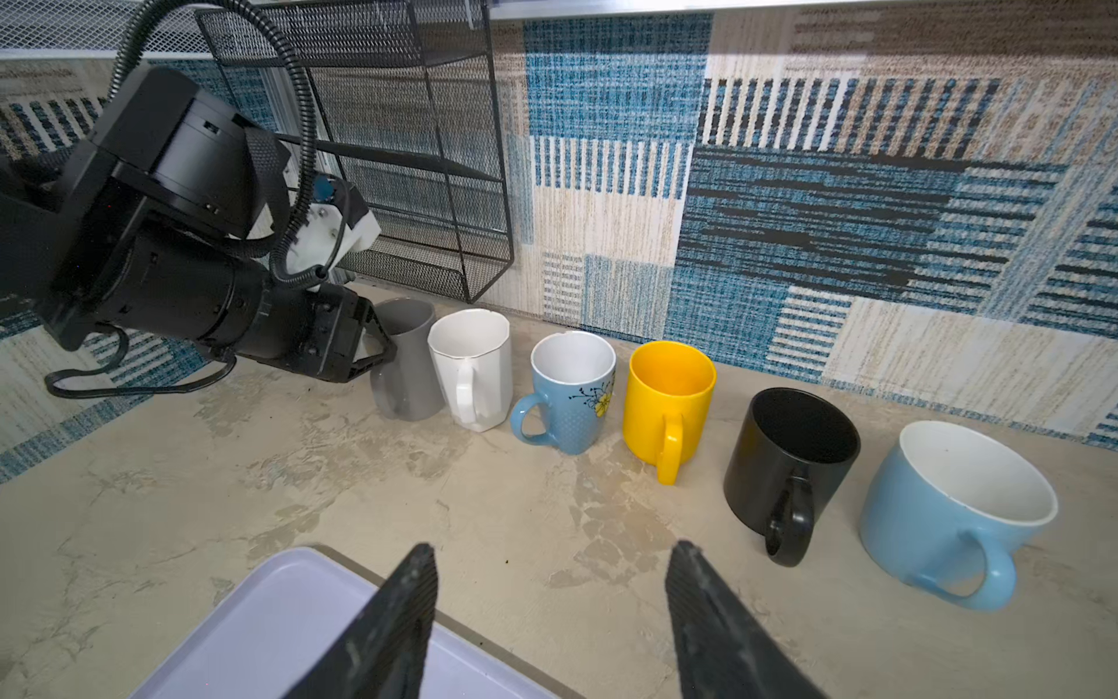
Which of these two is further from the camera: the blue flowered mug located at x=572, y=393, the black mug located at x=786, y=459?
the blue flowered mug
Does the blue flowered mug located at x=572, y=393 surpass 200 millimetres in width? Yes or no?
no
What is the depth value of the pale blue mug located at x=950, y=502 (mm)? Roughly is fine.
258 millimetres
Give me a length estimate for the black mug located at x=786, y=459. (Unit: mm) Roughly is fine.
124 millimetres
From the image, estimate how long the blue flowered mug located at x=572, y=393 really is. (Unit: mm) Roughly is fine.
118 millimetres
